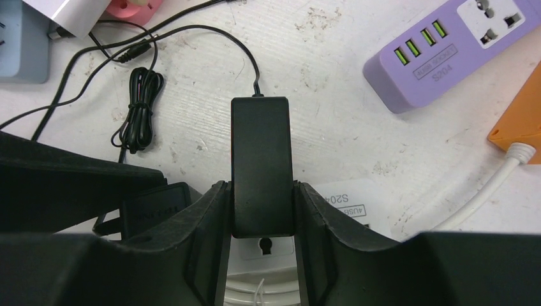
am i right that pixel (469,107) is further from camera than pixel (21,144)
Format: JSON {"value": true}
Can you tell if pixel (352,148) is more than 10 cm away from the camera? Format: JSON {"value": true}
What is the distance between the camera and pixel (463,166), in centimeters? Format: JSON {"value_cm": 21.0}
Give me the range from the camera to pixel (243,15). Measure in centimeters. Format: JSON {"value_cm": 22.2}
What's the camera depth reading for pixel (243,87), in centimeters? Format: JSON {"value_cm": 21.8}
From where this photo was taken, how far away is pixel (140,64), in centimeters? Format: JSON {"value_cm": 22.0}
